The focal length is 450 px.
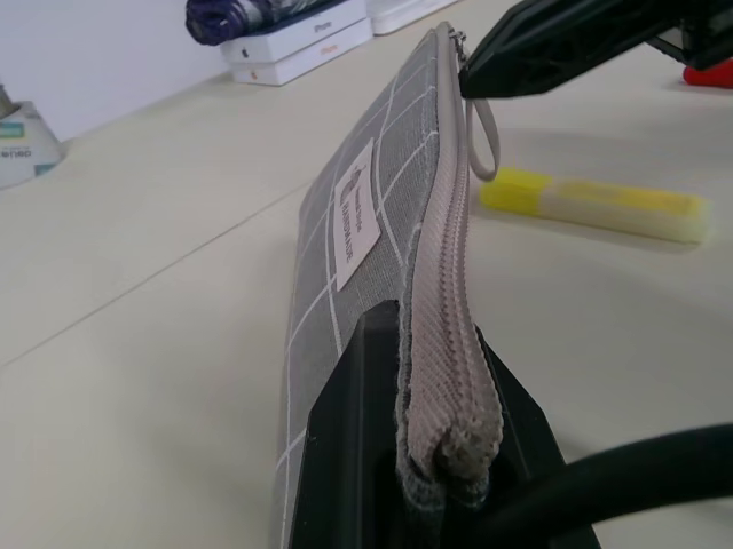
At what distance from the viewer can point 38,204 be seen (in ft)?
1.34

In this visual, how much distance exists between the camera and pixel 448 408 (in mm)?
57

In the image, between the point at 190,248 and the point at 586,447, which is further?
the point at 190,248

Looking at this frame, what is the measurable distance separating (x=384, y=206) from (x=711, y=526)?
119mm

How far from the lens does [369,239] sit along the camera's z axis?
125 millimetres

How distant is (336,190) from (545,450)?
130 millimetres

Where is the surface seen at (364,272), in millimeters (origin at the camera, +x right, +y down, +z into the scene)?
(0, -1, 121)

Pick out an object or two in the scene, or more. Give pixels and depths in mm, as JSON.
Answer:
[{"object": "grid pouch", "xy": [377, 217], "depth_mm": 127}, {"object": "highlighter", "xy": [590, 208], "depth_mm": 222}]

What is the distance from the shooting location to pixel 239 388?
0.19 meters

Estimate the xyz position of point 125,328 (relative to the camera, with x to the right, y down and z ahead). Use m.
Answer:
(-0.128, 0.028, 0.238)

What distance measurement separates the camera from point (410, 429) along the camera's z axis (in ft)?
0.19

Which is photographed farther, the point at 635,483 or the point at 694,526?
the point at 694,526

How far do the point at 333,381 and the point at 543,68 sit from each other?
0.437 ft

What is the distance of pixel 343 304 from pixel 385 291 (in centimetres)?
2.0

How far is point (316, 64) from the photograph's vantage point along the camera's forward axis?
0.54m

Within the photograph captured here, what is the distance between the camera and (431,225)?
83 mm

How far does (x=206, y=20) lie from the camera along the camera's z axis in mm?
481

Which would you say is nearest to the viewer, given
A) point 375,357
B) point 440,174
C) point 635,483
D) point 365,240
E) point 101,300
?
point 635,483
